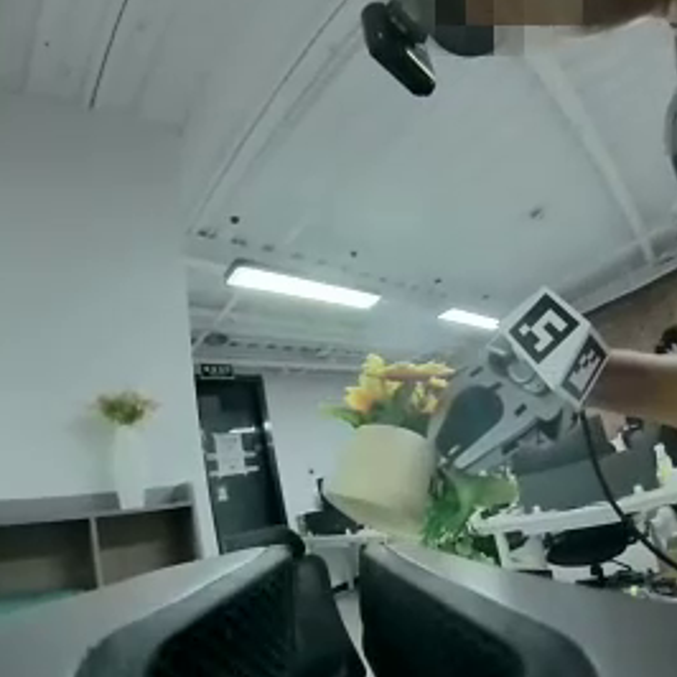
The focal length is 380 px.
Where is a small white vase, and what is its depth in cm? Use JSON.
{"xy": [383, 469], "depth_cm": 33.1}
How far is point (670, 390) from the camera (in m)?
0.334
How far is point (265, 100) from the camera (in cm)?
120.0
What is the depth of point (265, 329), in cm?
285.2
